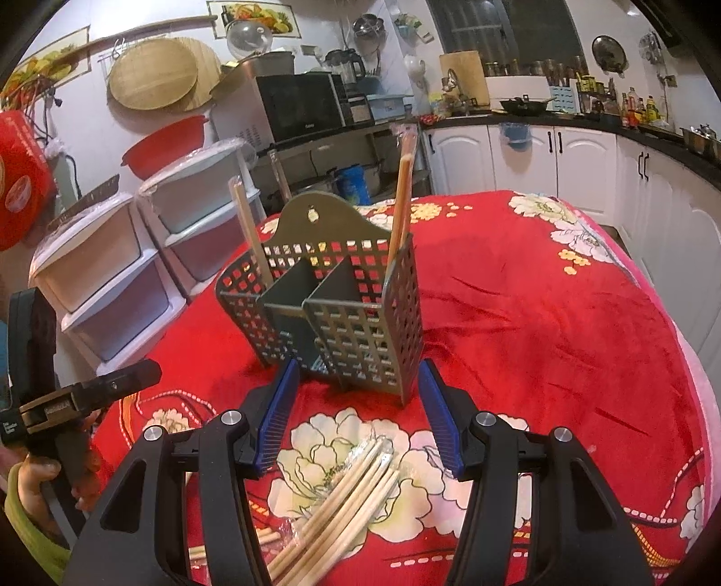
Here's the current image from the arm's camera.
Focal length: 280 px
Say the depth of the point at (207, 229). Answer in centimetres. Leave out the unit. 64.1
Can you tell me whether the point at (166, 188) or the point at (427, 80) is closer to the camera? point at (166, 188)
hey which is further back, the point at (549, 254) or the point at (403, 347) point at (549, 254)
